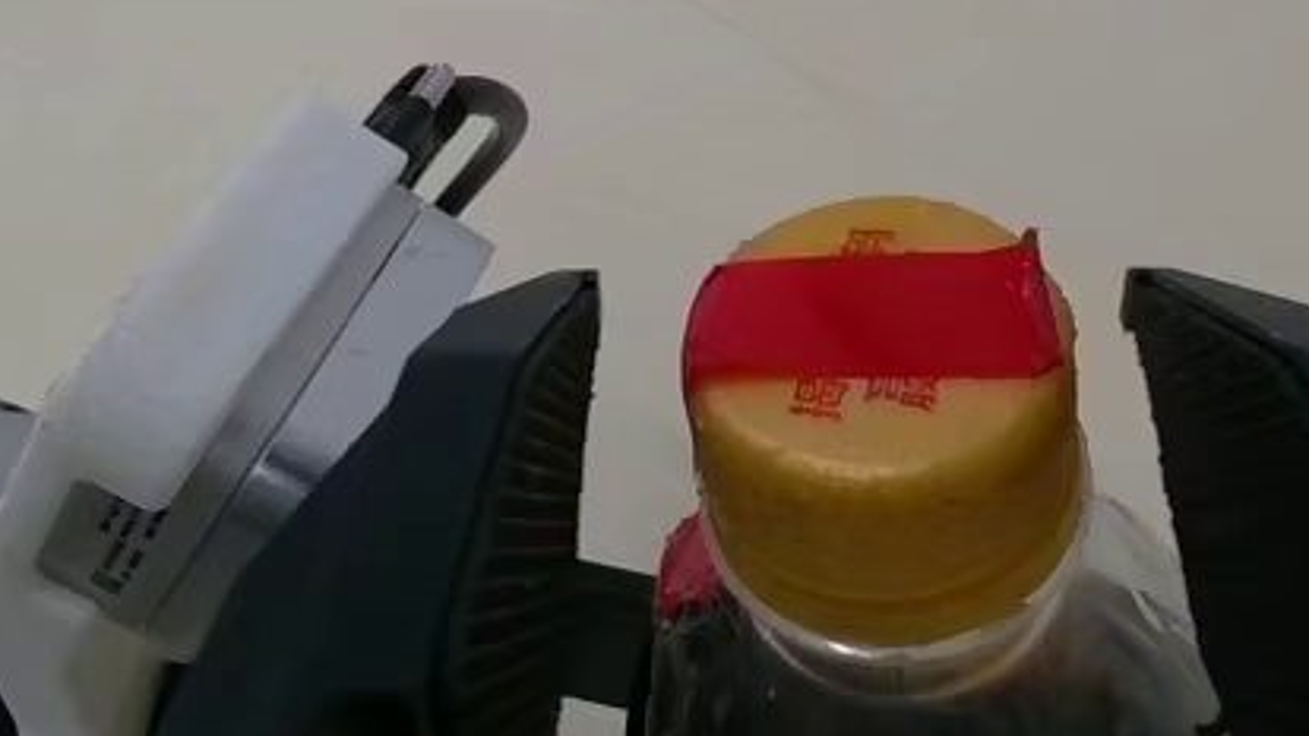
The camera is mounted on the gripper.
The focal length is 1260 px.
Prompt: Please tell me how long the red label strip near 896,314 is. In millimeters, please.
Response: 26 mm

